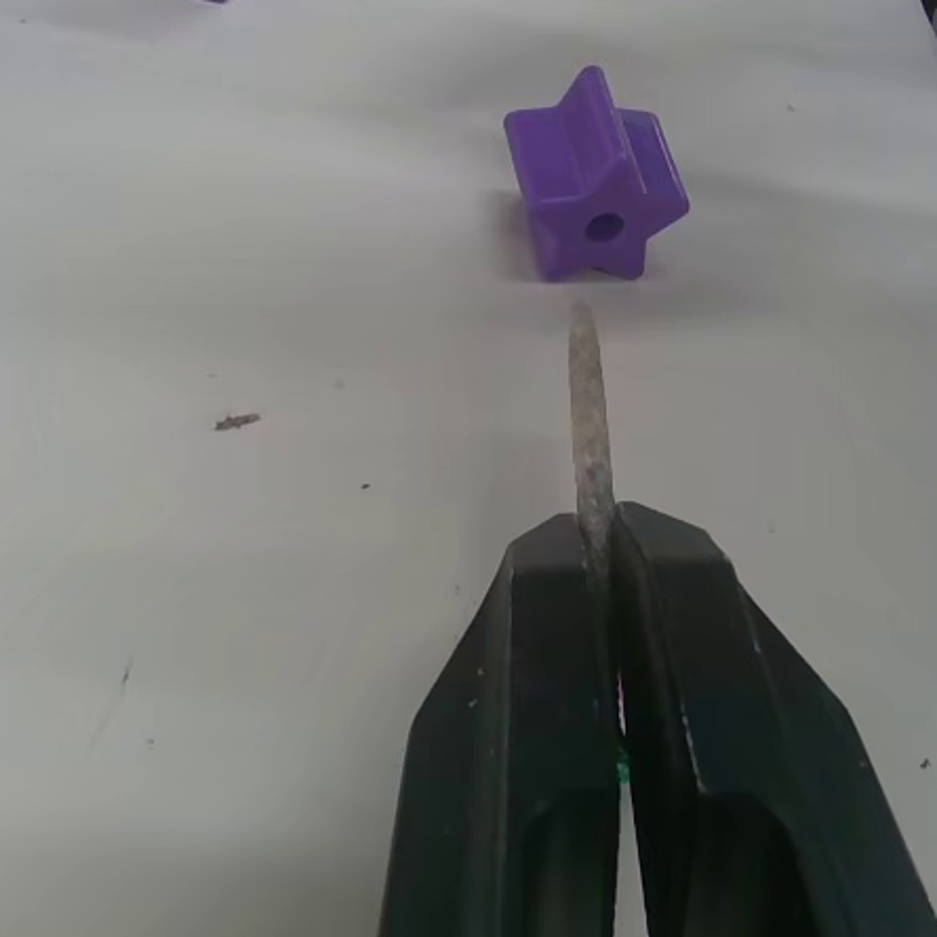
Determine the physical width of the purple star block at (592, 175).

3.1 cm

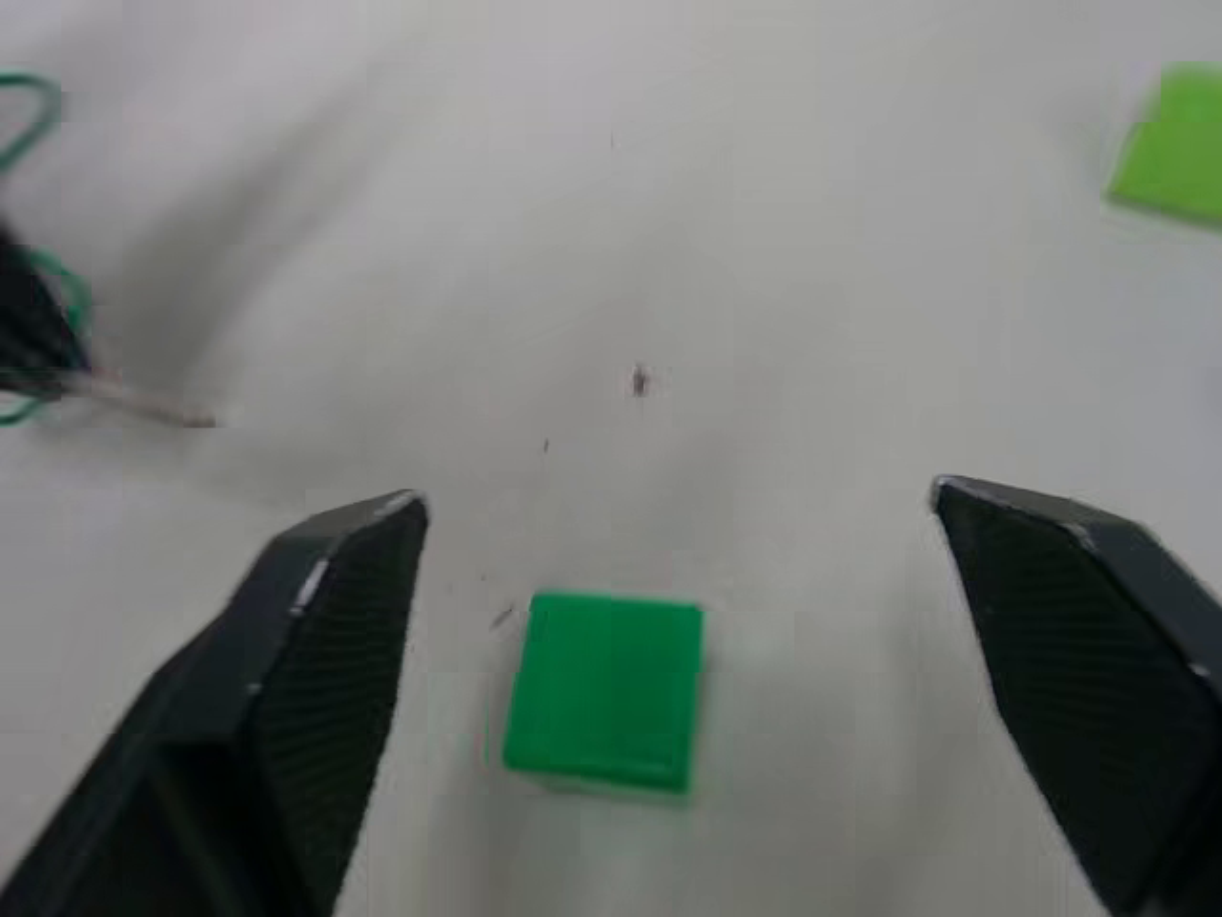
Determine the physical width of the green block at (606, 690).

2.9 cm

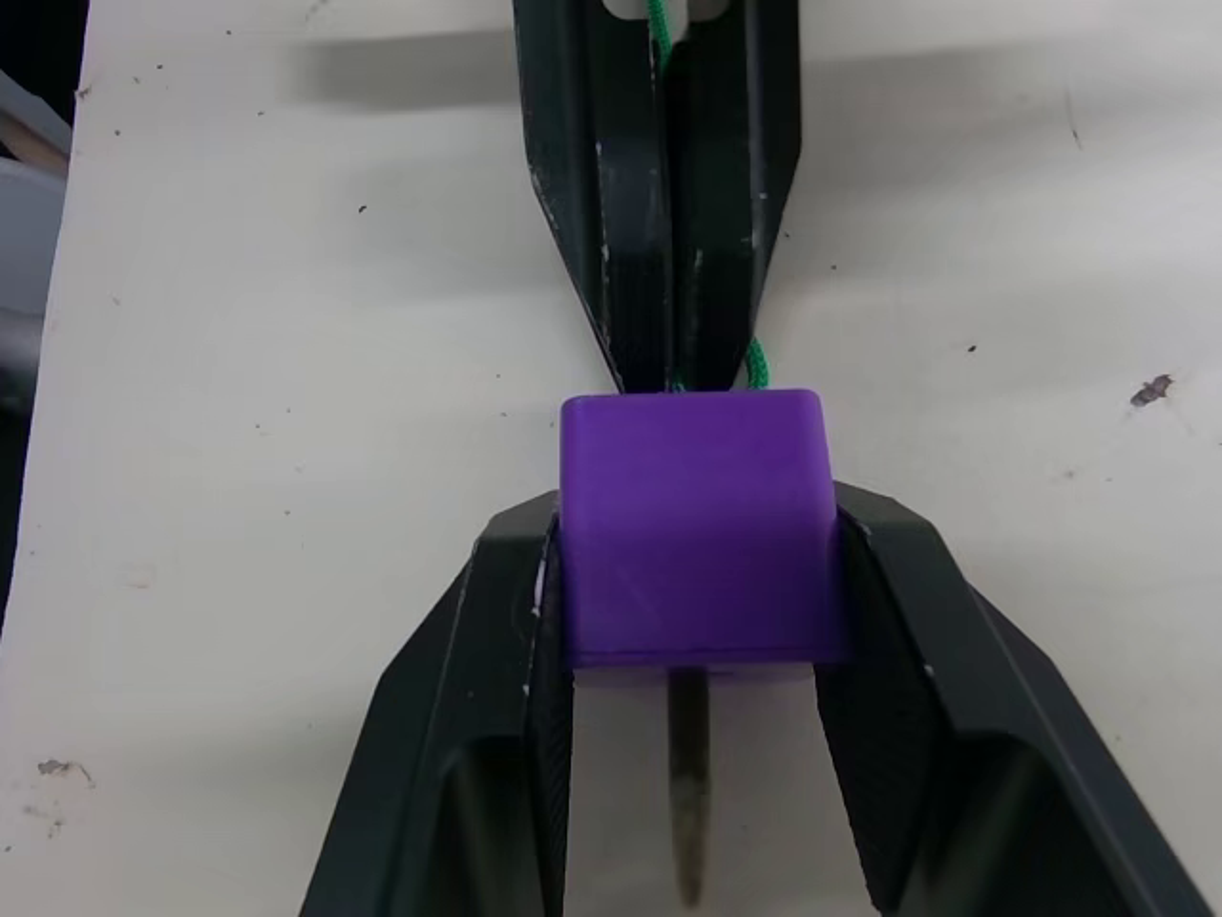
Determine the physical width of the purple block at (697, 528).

2.9 cm

